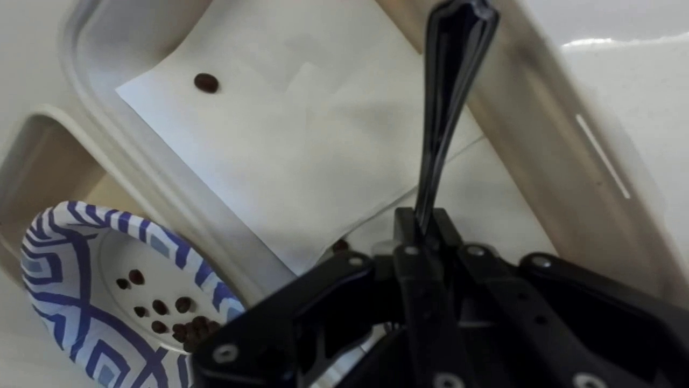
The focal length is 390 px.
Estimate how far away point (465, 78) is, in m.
0.122
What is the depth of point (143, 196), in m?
0.192
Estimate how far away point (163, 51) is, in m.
0.193
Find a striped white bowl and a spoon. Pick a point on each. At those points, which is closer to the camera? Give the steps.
Striped white bowl: pixel (80, 301), depth ~ 25.5 cm
Spoon: pixel (443, 108), depth ~ 12.8 cm
Depths: 12.8 < 25.5
Answer: spoon
